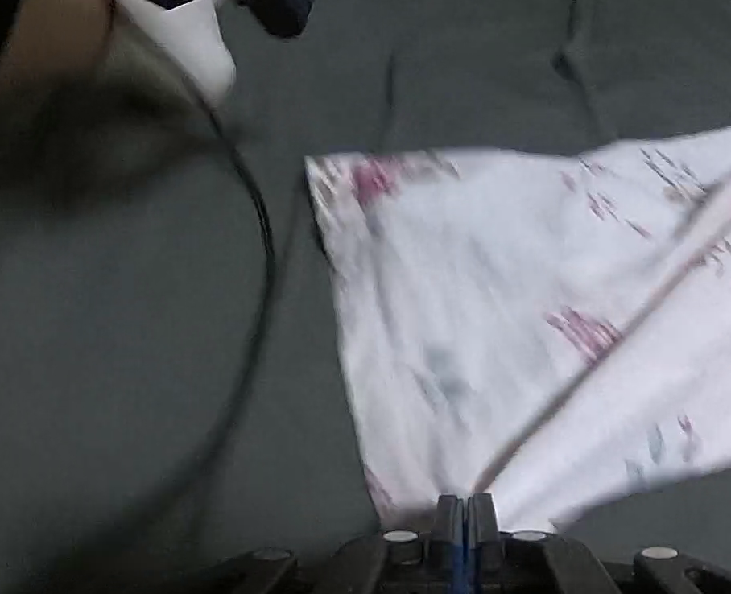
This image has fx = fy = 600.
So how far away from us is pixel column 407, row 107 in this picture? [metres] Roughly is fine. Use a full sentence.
Pixel column 407, row 107 lies at roughly 0.37 m from the camera.
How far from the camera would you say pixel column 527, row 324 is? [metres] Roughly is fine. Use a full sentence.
The image puts pixel column 527, row 324 at a depth of 0.24 m.
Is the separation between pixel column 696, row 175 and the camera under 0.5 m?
yes
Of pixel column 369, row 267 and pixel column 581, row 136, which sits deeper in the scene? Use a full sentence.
Given pixel column 369, row 267 and pixel column 581, row 136, the farther one from the lens is pixel column 581, row 136.
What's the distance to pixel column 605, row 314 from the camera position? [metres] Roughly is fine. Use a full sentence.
The distance between the lens and pixel column 605, row 314 is 0.25 m.
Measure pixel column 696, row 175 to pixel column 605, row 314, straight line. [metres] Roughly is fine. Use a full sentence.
The distance separating pixel column 696, row 175 and pixel column 605, row 314 is roughly 0.15 m.
